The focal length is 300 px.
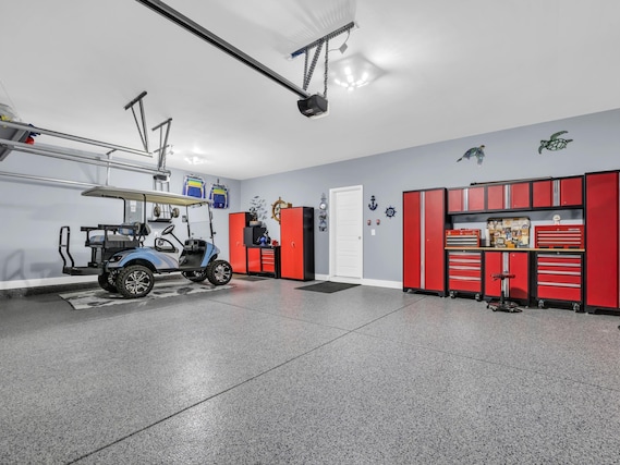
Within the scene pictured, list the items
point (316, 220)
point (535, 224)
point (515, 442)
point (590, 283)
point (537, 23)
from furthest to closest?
point (316, 220) → point (535, 224) → point (590, 283) → point (537, 23) → point (515, 442)

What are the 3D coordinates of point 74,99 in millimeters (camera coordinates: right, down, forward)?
(-3184, -1804, 4184)

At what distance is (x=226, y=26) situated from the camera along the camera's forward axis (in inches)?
105

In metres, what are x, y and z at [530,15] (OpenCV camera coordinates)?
(1.87, -1.84, 2.44)

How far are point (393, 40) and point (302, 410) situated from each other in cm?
317

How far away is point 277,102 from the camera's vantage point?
4.19m

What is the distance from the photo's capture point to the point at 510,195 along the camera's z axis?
4.74m

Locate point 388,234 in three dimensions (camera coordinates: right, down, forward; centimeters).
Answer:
(172, 5, 643)

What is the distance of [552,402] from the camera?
181 cm

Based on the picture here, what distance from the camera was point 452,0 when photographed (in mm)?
2302

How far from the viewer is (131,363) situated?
101 inches

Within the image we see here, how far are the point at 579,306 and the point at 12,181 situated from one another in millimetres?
9634

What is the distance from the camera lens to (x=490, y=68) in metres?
3.22

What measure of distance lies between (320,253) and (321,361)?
5150 mm

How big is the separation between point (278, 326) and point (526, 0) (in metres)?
3.85

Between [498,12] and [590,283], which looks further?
[590,283]

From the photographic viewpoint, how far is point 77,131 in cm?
542

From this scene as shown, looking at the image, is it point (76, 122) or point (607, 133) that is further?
point (76, 122)

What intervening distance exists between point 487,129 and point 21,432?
6.42 m

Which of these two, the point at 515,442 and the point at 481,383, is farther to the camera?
the point at 481,383

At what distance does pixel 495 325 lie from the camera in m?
3.50

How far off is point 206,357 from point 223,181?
24.0 ft

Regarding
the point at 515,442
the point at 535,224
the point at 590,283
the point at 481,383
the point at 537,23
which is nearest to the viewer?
the point at 515,442
